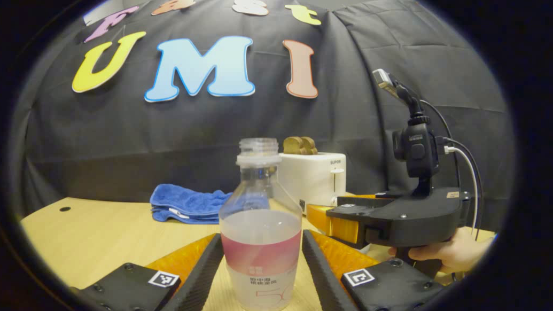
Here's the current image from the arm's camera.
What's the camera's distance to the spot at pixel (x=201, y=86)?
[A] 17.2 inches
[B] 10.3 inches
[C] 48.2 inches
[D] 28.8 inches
[A]
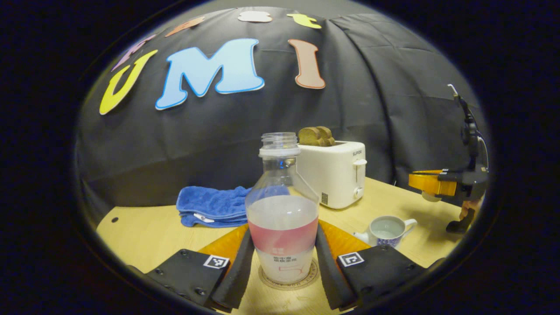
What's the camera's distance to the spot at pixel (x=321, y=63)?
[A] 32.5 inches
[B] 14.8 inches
[B]
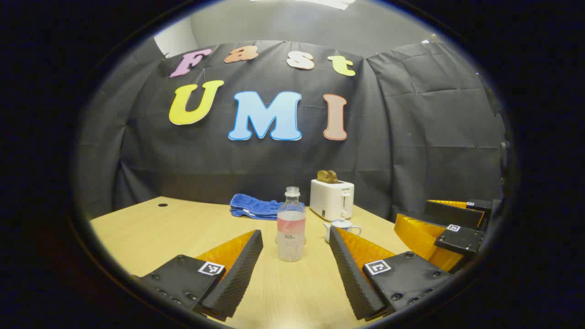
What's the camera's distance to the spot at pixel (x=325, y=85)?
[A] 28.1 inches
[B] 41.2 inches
[A]
